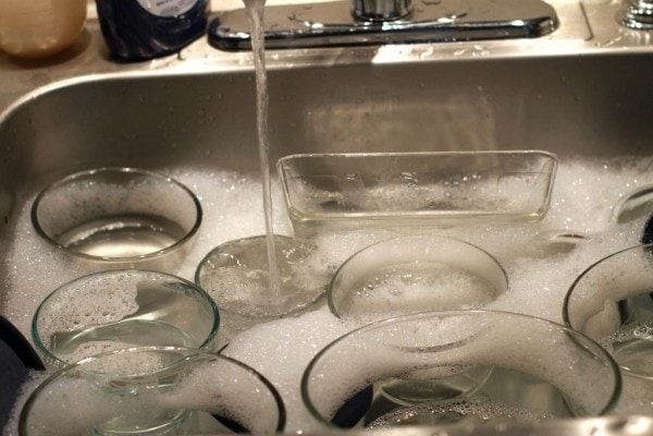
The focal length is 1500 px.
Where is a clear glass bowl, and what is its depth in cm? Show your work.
Pixel: (454, 370)
Edge pixels: (304, 376), (617, 367)
Size in pixels = √((617 − 304)² + (376 − 367)²) = 313 px
True size ≈ 17.3 cm
Distance = focal length × true size / size in pixels = 1500 × 17.3 / 313 = 82.9 cm
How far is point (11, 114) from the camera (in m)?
1.078
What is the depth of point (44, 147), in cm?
111.1
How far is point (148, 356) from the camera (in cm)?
80.1
